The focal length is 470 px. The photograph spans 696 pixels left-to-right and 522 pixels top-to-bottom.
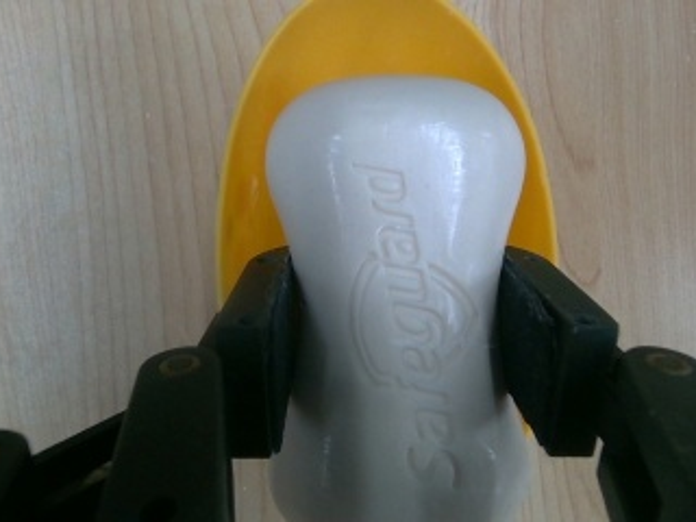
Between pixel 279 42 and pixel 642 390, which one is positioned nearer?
pixel 642 390

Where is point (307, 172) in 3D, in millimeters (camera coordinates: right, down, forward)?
(-7, -16, 86)

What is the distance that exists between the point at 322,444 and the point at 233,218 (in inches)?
3.15

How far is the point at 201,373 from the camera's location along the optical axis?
0.066 meters

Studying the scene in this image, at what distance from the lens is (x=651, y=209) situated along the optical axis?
168 millimetres

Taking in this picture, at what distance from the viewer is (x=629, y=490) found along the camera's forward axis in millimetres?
64

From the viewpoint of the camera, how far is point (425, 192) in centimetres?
8.4

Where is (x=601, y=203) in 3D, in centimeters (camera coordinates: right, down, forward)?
(9.0, -2.0, 16.6)

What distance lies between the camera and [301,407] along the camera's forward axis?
0.090 metres

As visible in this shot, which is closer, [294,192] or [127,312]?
[294,192]

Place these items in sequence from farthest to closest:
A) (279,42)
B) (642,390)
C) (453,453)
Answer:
(279,42)
(453,453)
(642,390)

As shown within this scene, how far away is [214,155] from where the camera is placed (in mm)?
152

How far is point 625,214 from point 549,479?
9.9 centimetres

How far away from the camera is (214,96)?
0.152 m

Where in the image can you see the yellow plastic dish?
(386, 44)

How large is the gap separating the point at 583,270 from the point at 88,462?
158mm

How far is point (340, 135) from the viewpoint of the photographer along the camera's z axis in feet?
0.274
